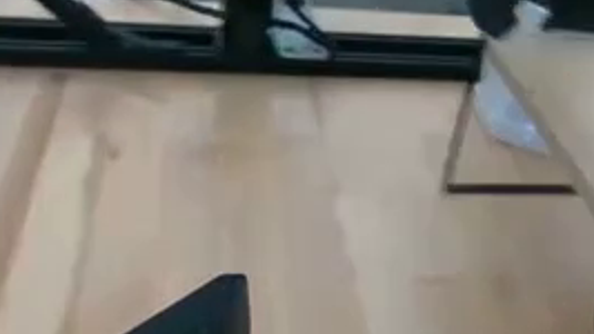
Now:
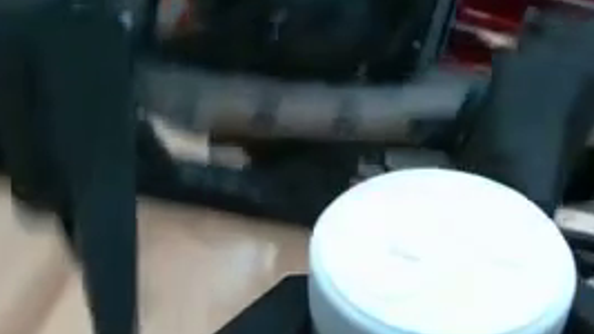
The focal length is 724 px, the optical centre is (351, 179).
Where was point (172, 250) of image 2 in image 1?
[126, 108]
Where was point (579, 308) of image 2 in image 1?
on the gripper
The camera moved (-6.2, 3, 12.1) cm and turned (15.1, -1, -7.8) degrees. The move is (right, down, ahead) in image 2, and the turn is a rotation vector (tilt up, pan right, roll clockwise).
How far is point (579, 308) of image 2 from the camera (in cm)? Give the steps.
Match in image 1: it moves with the camera, so can't triangulate
Depth ≈ 9.0 cm
